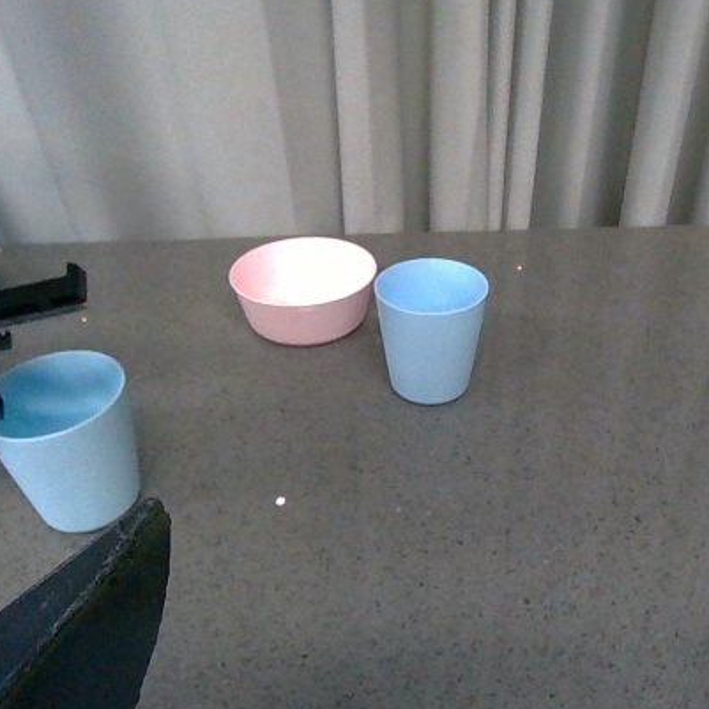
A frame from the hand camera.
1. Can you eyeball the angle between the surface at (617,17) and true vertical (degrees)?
2°
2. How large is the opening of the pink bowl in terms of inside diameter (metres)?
0.119 meters
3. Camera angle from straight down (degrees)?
57°
